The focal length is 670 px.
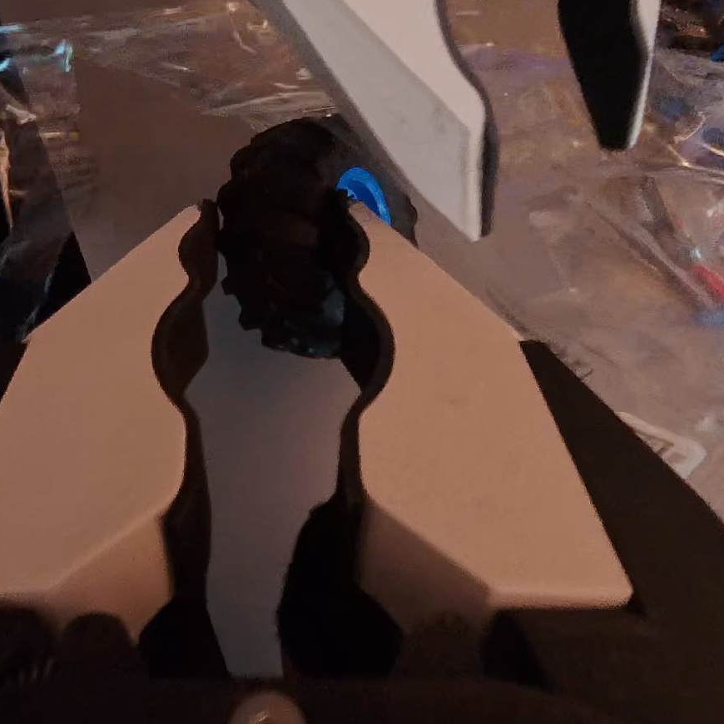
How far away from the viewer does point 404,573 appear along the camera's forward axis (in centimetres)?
7.5

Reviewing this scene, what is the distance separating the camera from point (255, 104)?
0.22 m

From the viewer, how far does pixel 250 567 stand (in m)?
0.17

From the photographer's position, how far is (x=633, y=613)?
0.07 meters

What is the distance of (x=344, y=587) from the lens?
17.0 cm

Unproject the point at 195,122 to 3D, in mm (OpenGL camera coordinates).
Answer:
(-57, 81, -209)

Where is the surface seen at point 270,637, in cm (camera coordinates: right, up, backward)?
(-2.4, -6.2, -16.3)

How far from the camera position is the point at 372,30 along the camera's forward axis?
0.09 m

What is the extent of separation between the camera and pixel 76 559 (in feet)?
0.21

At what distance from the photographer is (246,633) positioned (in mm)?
162

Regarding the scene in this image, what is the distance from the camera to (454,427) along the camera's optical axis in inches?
3.33

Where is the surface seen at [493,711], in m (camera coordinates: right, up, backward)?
(0.009, -0.026, -0.057)
